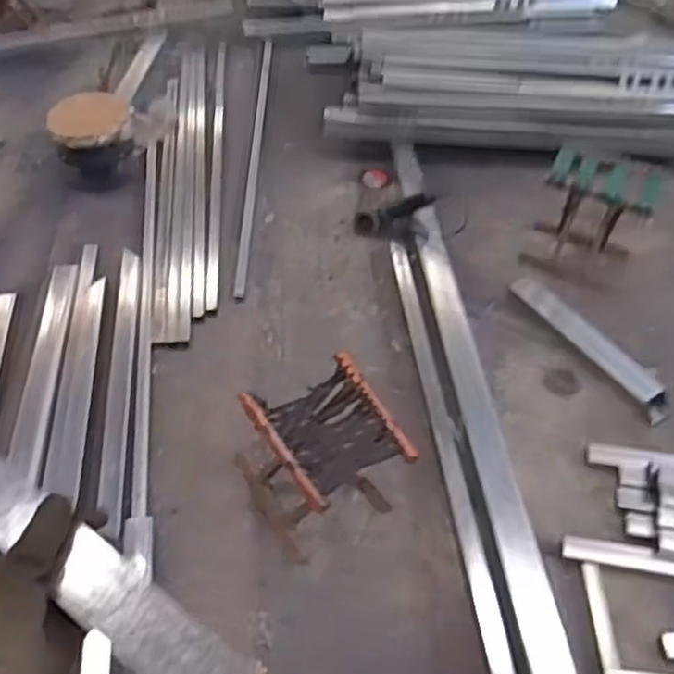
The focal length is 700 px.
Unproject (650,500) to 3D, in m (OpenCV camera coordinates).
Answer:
(0.699, 0.364, 1.579)

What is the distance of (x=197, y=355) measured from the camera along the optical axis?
70.54 inches

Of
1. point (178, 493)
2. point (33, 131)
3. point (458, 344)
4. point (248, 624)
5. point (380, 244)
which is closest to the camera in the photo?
point (248, 624)

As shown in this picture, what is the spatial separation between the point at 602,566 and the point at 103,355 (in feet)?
4.04

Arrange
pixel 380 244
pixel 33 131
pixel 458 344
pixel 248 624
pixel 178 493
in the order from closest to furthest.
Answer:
pixel 248 624 → pixel 178 493 → pixel 458 344 → pixel 380 244 → pixel 33 131

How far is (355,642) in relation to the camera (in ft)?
4.48

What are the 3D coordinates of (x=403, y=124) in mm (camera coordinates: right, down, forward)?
(223, -715, 2370)

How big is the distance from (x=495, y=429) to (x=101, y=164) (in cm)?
147.9

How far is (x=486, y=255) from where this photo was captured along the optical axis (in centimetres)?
218.8

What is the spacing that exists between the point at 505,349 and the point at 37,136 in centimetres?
167.5

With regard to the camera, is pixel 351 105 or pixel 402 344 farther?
pixel 351 105

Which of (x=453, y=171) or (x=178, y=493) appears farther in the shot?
(x=453, y=171)

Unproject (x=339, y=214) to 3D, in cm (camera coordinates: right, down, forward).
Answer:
(0.7, -37.7, 216.1)

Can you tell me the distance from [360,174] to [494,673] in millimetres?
1607

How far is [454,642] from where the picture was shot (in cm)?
135.7

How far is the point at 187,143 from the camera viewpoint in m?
2.34

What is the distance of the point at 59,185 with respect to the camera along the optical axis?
85.96 inches

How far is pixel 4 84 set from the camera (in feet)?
8.11

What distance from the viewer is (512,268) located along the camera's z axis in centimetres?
219.6

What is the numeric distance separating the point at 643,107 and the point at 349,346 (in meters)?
1.33

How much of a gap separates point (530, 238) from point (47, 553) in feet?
6.33

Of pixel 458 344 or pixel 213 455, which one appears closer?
pixel 213 455

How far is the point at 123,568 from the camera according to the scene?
1.36 meters
